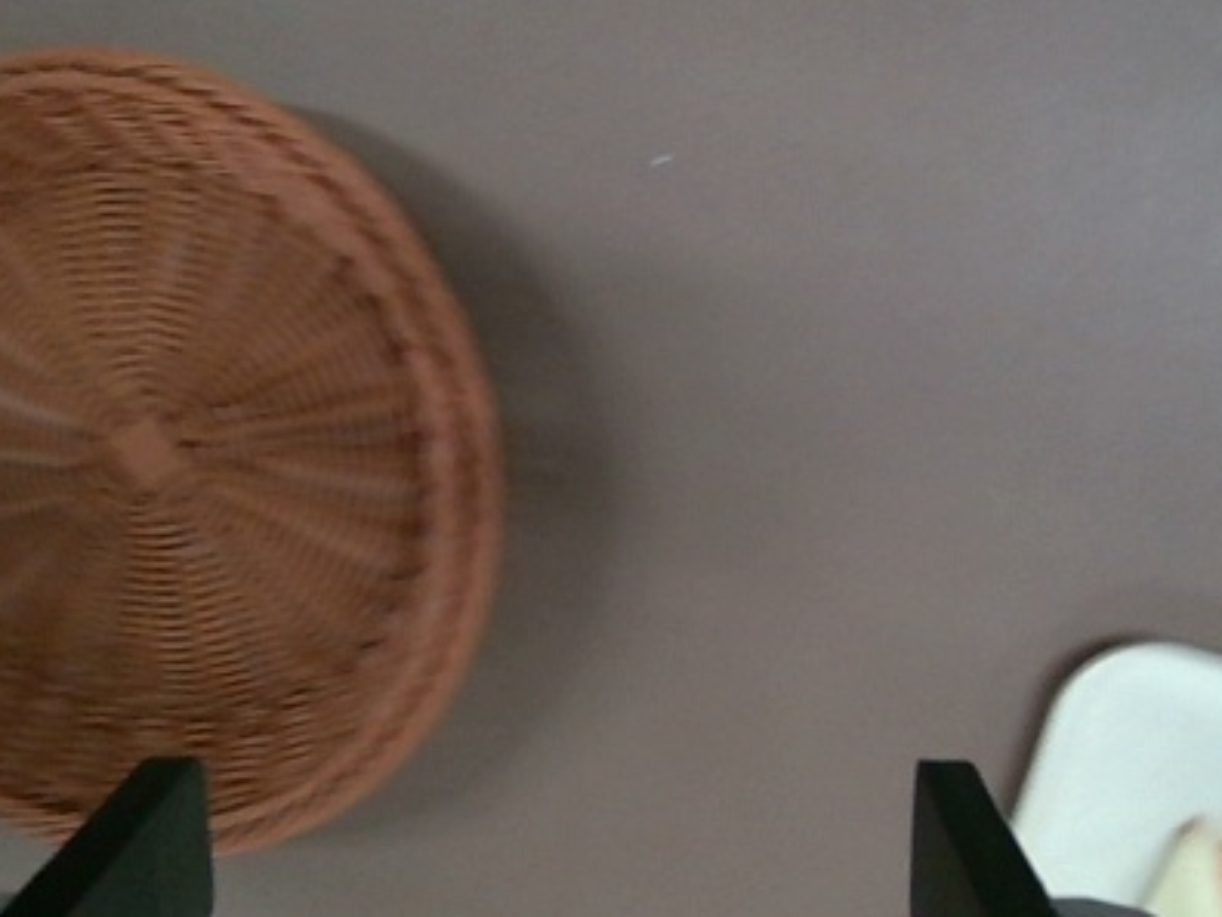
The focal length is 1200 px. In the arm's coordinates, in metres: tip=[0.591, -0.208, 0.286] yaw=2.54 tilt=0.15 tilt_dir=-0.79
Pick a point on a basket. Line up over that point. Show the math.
Basket: at (112, 436)
Where the gripper would land: (736, 428)
Error right in the image ≈ -0.241 m
Error up in the image ≈ -0.004 m
Image right, in the arm's axes = (cos(yaw), sin(yaw)) = (cos(2.54), sin(2.54)) = (-0.824, 0.566)
Image up, in the arm's axes = (-sin(yaw), cos(yaw)) = (-0.566, -0.824)
Move = error right × image right + error up × image up = -0.241 × (-0.824, 0.566) + (-0.004) × (-0.566, -0.824) = (0.201, -0.133) m
Goal = tip + move = (0.591, -0.208) + (0.201, -0.133) = (0.792, -0.341) m
Length of the move = √(0.201² + (-0.133)²) = 0.241 m
Lined up before the move (within 0.02 m)? 0.241 ≥ 0.02, so no
